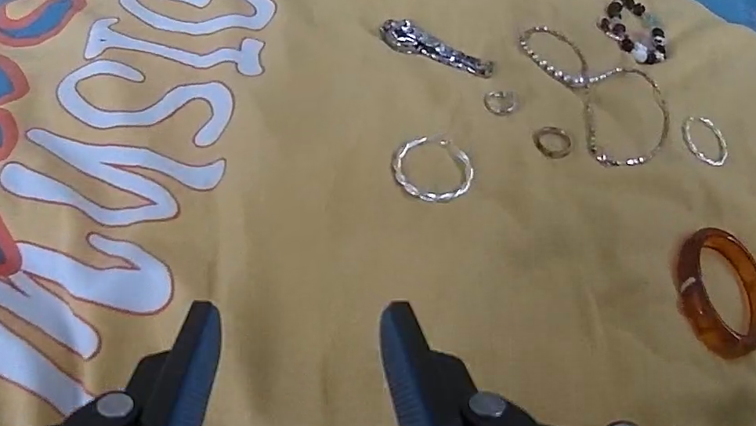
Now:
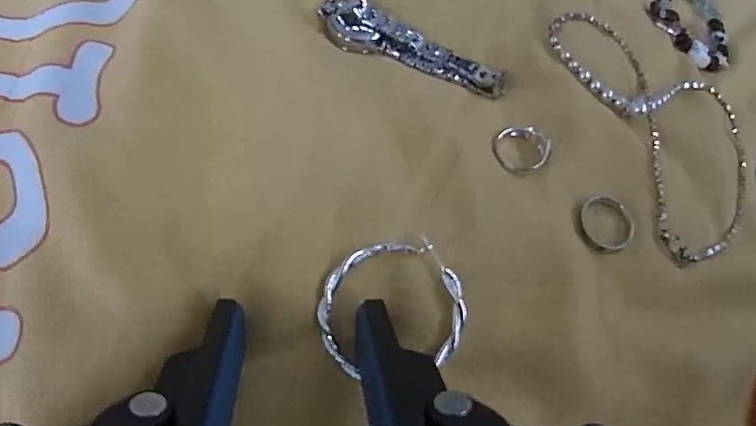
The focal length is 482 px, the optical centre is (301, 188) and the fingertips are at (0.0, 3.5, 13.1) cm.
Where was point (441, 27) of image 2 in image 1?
[454, 37]
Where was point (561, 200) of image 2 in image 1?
[525, 128]
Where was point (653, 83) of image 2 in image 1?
[594, 68]
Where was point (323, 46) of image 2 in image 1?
[384, 47]
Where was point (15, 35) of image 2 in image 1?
[192, 31]
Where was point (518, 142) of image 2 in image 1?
[499, 99]
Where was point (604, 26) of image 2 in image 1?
[560, 34]
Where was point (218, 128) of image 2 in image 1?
[333, 83]
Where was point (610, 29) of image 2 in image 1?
[564, 36]
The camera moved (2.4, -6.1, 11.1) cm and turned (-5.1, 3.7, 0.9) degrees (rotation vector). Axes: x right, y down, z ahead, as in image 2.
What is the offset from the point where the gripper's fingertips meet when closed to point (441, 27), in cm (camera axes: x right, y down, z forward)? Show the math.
In image 1: (454, 37)
Lens distortion: too large to triangulate
Depth ≈ 16.9 cm
Right of the camera ≈ 5.3 cm
Down from the camera ≈ -6.0 cm
From the fingertips = (right, down, depth) − fingertips = (5.3, -6.0, 16.9) − (0.0, 3.5, 13.1) = (5.3, -9.5, 3.8) cm
Between the fingers? no
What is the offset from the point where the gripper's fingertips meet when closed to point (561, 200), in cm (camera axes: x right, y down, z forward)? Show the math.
In image 1: (525, 128)
Lens distortion: too large to triangulate
Depth ≈ 13.7 cm
Right of the camera ≈ 8.2 cm
Down from the camera ≈ 0.4 cm
From the fingertips = (right, down, depth) − fingertips = (8.2, 0.4, 13.7) − (0.0, 3.5, 13.1) = (8.2, -3.1, 0.6) cm
Between the fingers? no
